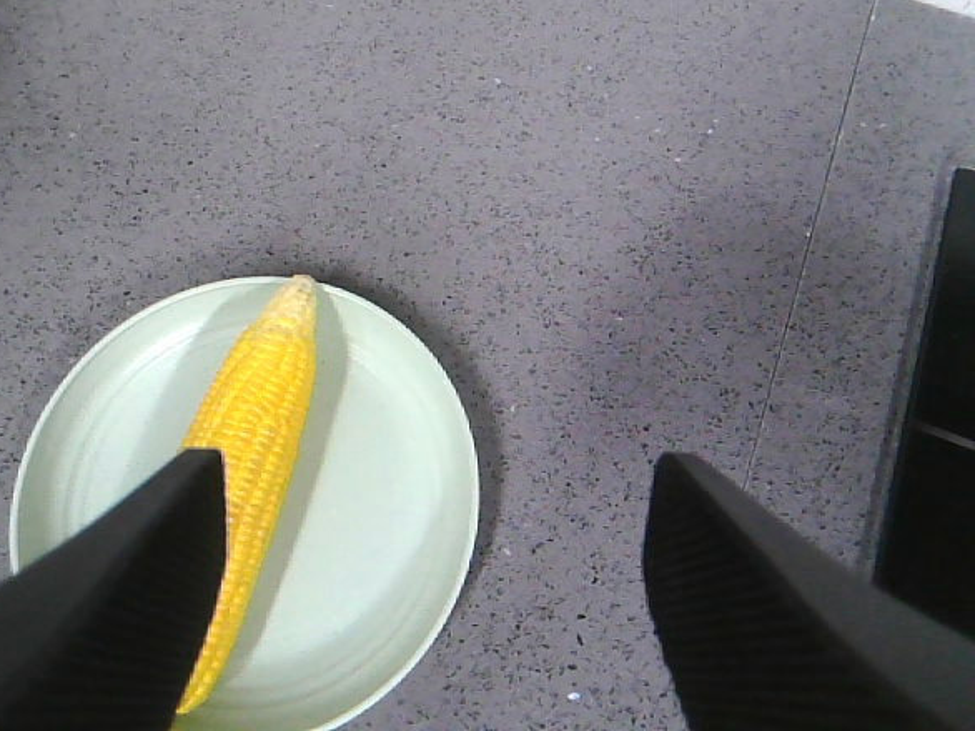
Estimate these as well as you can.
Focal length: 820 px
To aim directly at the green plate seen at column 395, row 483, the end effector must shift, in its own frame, down.
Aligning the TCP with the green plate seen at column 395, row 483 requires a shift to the left.
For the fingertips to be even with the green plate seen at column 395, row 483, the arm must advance 21 cm.
